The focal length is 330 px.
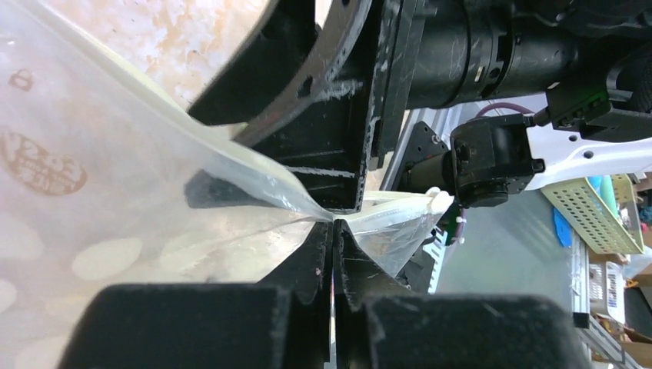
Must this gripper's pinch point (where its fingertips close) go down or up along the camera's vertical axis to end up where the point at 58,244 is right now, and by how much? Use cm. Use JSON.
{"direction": "down", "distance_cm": 2.3}

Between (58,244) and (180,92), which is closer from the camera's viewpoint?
(58,244)

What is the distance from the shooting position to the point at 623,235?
0.684 metres

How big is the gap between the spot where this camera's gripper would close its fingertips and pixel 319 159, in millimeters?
31

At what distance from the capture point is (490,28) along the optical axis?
0.151 m

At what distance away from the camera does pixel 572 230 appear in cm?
72.4

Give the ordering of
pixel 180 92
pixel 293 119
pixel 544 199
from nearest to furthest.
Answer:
pixel 293 119 < pixel 180 92 < pixel 544 199

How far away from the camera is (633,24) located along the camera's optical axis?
5.59 inches

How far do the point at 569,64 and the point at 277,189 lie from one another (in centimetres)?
16.2

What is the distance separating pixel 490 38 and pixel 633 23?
57mm

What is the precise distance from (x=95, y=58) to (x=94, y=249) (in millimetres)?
146

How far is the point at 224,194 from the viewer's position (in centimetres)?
15.6

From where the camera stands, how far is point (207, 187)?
0.498ft

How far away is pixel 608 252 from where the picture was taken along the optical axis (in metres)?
0.747

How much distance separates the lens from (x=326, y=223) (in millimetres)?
136

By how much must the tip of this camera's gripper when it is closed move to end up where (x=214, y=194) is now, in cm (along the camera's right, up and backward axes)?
(-5.4, 1.5, -0.6)

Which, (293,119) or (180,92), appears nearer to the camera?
(293,119)

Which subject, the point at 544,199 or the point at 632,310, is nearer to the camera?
the point at 544,199

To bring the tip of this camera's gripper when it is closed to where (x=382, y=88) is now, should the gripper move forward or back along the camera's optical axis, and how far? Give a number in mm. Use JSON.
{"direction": "back", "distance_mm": 28}

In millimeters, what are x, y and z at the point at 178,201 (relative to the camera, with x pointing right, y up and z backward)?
(-120, -14, -261)

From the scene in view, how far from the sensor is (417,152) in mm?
452

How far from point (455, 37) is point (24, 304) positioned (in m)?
0.299

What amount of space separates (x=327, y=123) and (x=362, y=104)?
0.018 meters

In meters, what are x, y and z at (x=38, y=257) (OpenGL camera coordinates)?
(-0.200, -0.049, -0.223)

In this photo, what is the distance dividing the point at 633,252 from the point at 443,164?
0.649 m

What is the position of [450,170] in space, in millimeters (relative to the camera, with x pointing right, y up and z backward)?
(135, 16, -376)

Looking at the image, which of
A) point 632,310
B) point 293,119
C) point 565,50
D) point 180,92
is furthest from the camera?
point 632,310
